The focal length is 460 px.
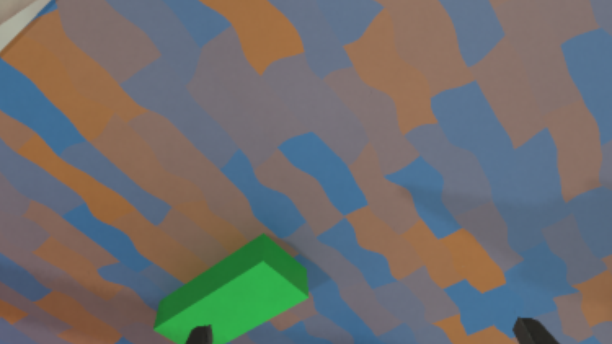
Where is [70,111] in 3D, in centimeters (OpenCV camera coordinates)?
(-11.4, -2.9, 21.7)

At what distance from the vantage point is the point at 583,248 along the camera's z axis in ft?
0.959

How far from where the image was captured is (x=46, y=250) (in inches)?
10.47

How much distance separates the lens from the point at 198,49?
0.205 m

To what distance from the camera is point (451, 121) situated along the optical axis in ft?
0.770

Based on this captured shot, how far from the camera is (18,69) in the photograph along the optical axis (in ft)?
0.666

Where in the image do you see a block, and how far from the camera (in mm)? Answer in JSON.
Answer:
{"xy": [235, 294], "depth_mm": 264}

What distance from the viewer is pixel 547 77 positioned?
225mm

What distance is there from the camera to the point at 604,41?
0.217 m

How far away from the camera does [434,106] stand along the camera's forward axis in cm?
22.9
